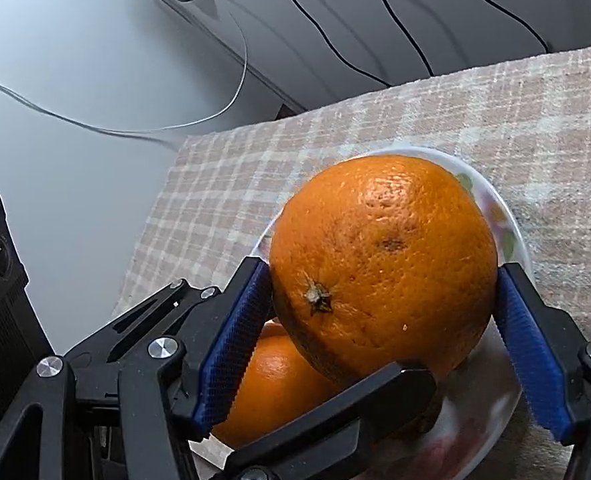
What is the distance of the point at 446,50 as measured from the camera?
428mm

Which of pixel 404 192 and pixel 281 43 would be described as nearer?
pixel 404 192

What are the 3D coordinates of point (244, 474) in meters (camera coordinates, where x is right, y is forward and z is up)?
(-0.013, 0.079, -0.051)

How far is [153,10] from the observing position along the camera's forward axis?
527 mm

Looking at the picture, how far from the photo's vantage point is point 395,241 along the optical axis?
0.311 ft

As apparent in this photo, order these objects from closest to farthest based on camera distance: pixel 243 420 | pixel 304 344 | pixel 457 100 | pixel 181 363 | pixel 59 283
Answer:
pixel 181 363
pixel 304 344
pixel 243 420
pixel 457 100
pixel 59 283

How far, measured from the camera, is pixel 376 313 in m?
0.095

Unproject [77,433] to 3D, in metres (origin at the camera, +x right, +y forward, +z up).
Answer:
(-0.047, 0.071, -0.042)

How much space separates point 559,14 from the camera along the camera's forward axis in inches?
11.81

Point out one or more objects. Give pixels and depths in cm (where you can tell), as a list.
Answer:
- white cabinet [7, 61]
- white flowered plate [429, 469]: 12.8 cm

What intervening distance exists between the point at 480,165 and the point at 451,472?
14.9cm

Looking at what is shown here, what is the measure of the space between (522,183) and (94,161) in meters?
0.516

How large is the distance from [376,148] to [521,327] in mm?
191

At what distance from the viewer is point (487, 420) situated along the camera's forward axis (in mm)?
118

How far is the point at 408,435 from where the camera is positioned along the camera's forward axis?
0.502 ft

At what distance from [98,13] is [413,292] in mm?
590

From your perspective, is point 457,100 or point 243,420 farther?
point 457,100

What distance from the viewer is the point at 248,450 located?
8.4 centimetres
